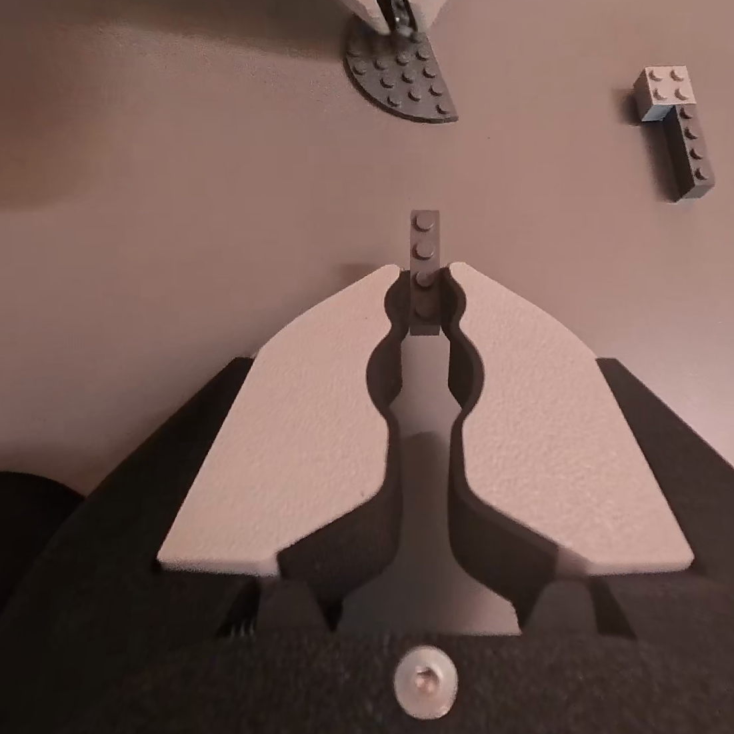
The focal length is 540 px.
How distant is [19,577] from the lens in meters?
0.148

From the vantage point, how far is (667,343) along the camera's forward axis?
0.550ft

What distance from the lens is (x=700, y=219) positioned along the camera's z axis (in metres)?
0.174

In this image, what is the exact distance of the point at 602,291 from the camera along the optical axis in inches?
6.75

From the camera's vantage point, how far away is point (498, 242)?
0.176 metres

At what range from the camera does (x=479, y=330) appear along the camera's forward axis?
0.101m

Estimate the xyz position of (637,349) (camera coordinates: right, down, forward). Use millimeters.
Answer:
(90, -7, 168)

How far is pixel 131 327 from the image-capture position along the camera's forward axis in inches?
6.95

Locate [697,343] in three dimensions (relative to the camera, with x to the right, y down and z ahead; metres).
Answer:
(0.110, -0.009, 0.167)

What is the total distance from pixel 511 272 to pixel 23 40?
19.4cm

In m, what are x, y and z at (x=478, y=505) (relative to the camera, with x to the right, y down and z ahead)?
(0.015, 0.017, 0.071)

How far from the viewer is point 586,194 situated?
17.7 cm

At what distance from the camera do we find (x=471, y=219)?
0.584 ft
